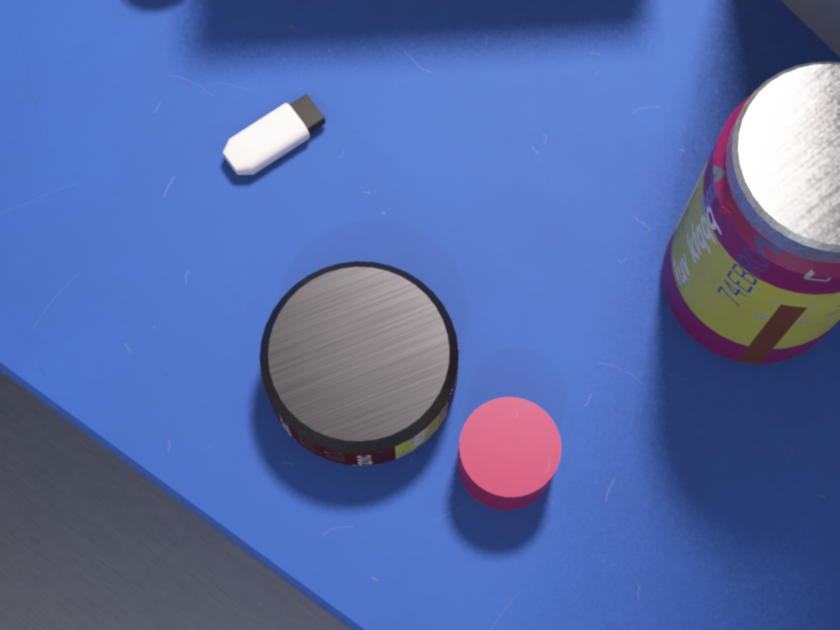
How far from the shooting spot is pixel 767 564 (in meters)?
0.615

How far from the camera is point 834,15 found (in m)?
0.669

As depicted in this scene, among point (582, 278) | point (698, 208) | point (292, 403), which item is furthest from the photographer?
point (582, 278)

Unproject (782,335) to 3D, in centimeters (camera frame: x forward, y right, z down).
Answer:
(59.4, 15.0, 0.9)

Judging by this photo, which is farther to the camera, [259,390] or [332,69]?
[332,69]

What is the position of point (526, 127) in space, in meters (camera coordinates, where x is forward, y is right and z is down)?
(0.677, 0.050, -0.089)

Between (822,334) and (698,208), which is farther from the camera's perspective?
(822,334)

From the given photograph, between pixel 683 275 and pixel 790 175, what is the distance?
0.331 feet

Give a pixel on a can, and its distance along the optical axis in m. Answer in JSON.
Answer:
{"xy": [360, 362], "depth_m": 0.606}

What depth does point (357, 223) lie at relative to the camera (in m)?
0.662

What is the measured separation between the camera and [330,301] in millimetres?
614

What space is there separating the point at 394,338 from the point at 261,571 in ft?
2.966

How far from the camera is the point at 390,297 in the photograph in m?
0.614

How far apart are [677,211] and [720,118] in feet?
0.171

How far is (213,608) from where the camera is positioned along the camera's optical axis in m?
1.452

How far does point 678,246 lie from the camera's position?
0.608 metres

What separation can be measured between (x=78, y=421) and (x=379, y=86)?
21.0 centimetres

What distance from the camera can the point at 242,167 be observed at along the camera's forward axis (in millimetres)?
660
